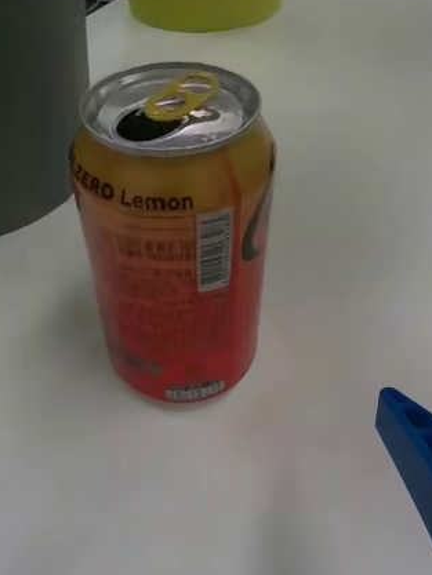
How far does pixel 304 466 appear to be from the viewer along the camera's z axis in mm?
217

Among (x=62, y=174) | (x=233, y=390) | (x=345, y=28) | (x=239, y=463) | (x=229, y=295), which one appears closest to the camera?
(x=229, y=295)

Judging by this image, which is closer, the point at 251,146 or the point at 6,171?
the point at 251,146

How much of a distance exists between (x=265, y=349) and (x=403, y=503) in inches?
3.24

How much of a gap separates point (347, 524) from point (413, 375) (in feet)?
0.244

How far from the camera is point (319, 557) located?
195mm

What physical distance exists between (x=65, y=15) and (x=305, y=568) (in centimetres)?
26.9

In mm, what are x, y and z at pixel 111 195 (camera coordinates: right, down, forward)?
(-30, -26, 151)

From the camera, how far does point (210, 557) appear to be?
0.637 ft

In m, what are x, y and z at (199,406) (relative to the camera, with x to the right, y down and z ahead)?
(-0.007, 0.050, 0.233)

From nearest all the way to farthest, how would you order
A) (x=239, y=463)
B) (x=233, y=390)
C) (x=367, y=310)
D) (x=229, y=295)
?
1. (x=229, y=295)
2. (x=239, y=463)
3. (x=233, y=390)
4. (x=367, y=310)

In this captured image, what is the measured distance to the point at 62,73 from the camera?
279 mm

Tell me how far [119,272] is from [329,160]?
0.738 feet

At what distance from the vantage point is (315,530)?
0.201 metres

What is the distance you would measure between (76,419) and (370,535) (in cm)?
12.1

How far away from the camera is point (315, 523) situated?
0.665 feet

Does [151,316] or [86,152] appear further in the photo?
[151,316]

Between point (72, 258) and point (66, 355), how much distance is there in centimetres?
6.5

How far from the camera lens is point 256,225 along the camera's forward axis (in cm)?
17.1

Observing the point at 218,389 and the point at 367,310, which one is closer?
the point at 218,389

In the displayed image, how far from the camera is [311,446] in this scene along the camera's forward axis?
8.76 inches

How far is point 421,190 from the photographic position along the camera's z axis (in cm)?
33.5

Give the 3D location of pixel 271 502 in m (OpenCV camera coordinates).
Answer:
(0.020, 0.079, 0.208)
